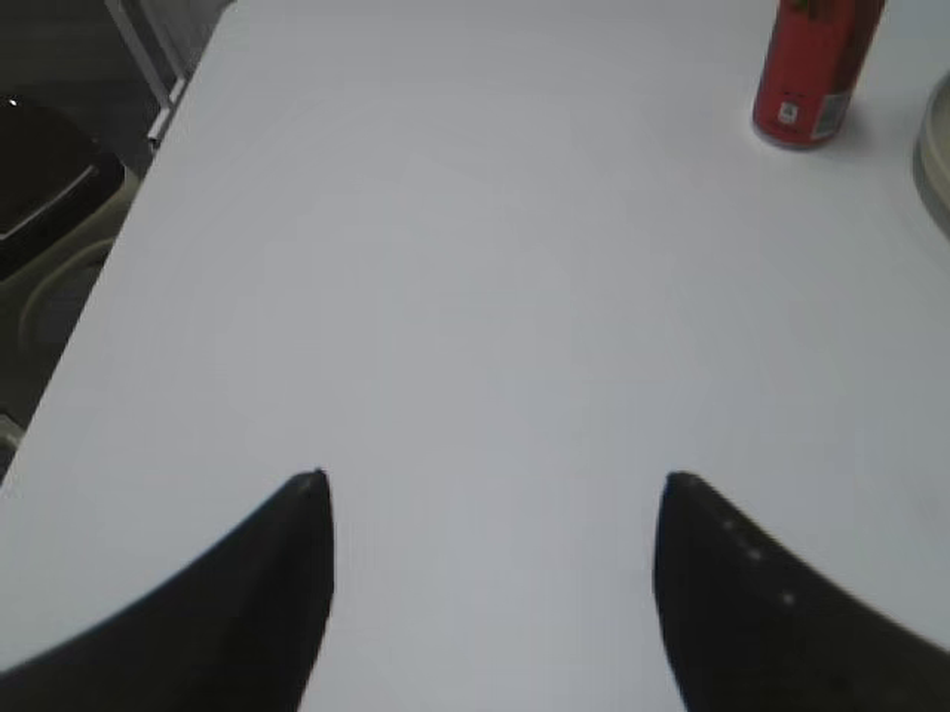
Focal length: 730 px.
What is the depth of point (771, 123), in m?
0.458
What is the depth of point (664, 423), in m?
0.359
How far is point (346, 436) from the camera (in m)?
0.371
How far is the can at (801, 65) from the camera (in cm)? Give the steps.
Actual span ≈ 5.2 cm
Opposite edges: (767, 57), (857, 79)
Span in the image = √((857 - 767)² + (79 - 57)²) = 93 px
Distance from the camera = focal length × actual span / span in the image = 730 × 5.2 / 93 = 40.8 cm
